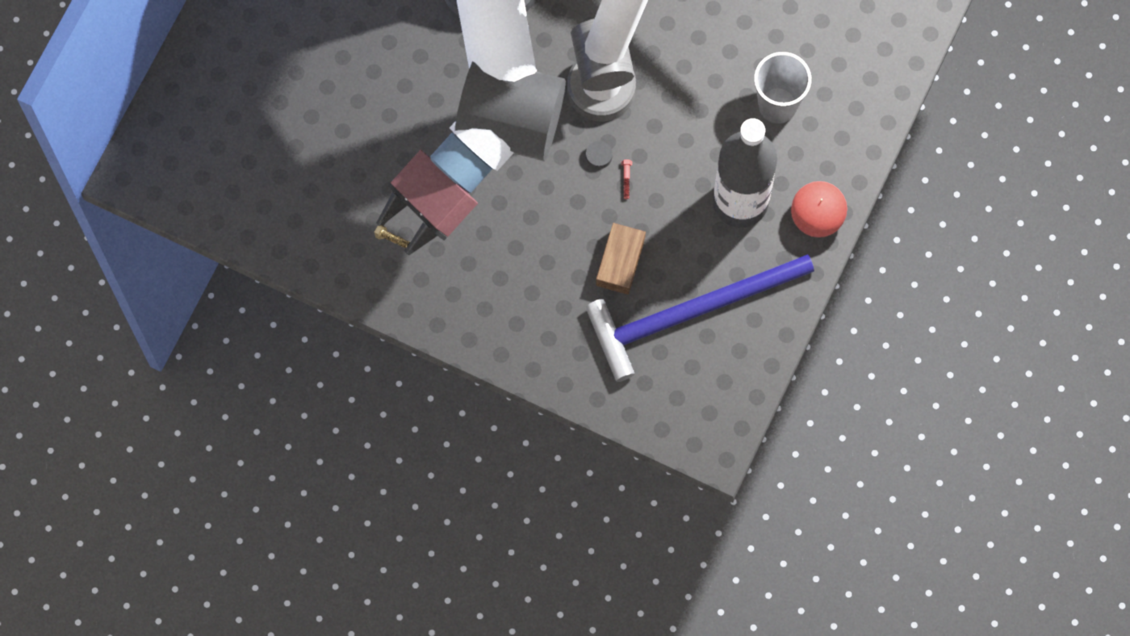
Question: I need the actual distance from the cup @ <781, 85> to the bolt @ <626, 177>, not the on-screen one. Give it in m.
Answer: 0.25

Question: Could you tell me how far apart the hammer @ <683, 312> and the spot at pixel <886, 191> really are? Give it in m.
Answer: 1.14

Question: Guess how far the hammer @ <683, 312> is from the lens. Give it in m.
Answer: 4.33

Question: How far is the bolt @ <626, 177> from me, looking through this camera? Give it in m.
Answer: 4.40

Question: Estimate the camera's range to the spot at pixel <160, 111>. Give it in m.
Answer: 4.43

